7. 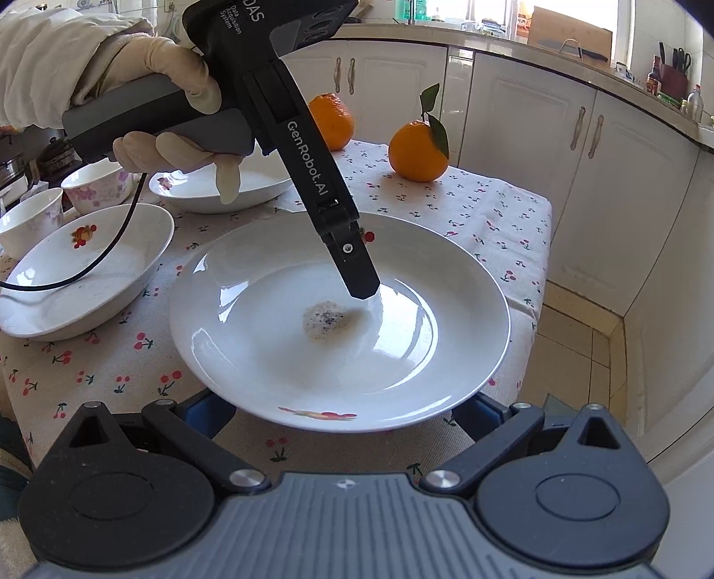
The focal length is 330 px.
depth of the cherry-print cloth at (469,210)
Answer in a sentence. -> The z-distance from the camera to the cherry-print cloth at (469,210) is 355 millimetres.
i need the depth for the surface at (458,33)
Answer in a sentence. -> The distance from the camera to the surface at (458,33) comes out to 677 millimetres.
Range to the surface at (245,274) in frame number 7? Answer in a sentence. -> The surface at (245,274) in frame number 7 has a depth from the camera of 183 millimetres.
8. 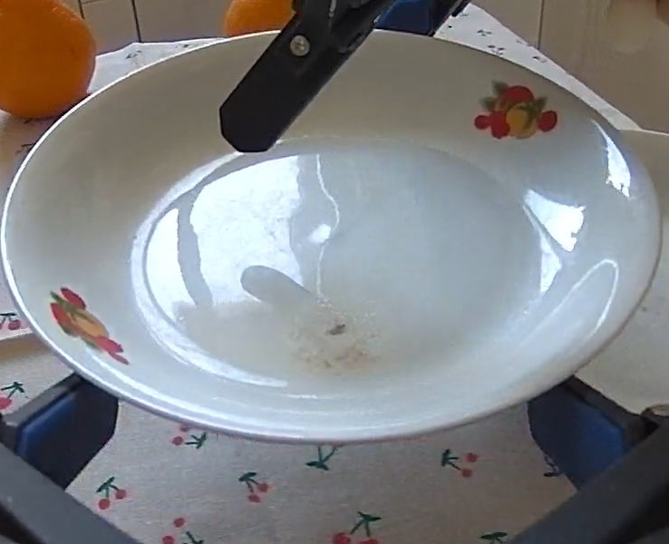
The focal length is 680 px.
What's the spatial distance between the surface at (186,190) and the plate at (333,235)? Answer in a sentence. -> The Euclidean distance from the surface at (186,190) to the plate at (333,235) measures 45 millimetres.
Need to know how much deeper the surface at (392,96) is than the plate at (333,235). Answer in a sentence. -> Relative to the plate at (333,235), the surface at (392,96) is further back by 31 millimetres.
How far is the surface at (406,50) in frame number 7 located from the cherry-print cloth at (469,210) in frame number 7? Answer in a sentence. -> Measured in 3D, the distance from the surface at (406,50) in frame number 7 to the cherry-print cloth at (469,210) in frame number 7 is 857 millimetres.
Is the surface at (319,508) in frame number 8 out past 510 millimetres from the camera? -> No
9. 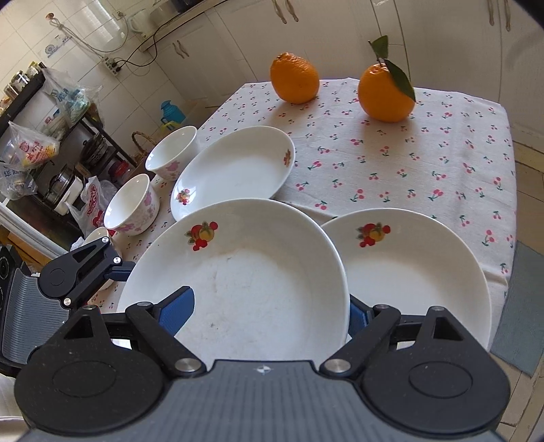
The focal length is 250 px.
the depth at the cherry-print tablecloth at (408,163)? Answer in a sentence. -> From the lens, the cherry-print tablecloth at (408,163) is about 250 millimetres away.
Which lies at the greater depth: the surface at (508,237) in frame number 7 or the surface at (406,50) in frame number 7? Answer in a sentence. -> Of the surface at (508,237) in frame number 7 and the surface at (406,50) in frame number 7, the one with the larger depth is the surface at (406,50) in frame number 7.
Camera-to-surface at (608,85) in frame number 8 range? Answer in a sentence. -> In camera coordinates, the surface at (608,85) in frame number 8 has a depth of 1086 millimetres.
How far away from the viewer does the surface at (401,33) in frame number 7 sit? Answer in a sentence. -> In camera coordinates, the surface at (401,33) in frame number 7 has a depth of 764 millimetres.
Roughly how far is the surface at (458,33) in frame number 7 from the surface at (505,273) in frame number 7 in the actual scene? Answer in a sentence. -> From the surface at (458,33) in frame number 7 to the surface at (505,273) in frame number 7 it is 884 millimetres.
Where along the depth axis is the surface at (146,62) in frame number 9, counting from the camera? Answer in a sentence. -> Measured from the camera, the surface at (146,62) in frame number 9 is 1414 millimetres away.
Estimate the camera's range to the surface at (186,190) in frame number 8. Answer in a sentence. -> The distance from the camera to the surface at (186,190) in frame number 8 comes out to 190 millimetres.
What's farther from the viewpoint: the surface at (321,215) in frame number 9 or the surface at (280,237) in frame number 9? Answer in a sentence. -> Of the surface at (321,215) in frame number 9 and the surface at (280,237) in frame number 9, the camera is farther from the surface at (321,215) in frame number 9.
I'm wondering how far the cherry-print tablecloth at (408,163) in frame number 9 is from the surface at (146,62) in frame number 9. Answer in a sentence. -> The estimated distance from the cherry-print tablecloth at (408,163) in frame number 9 to the surface at (146,62) in frame number 9 is 1954 millimetres.
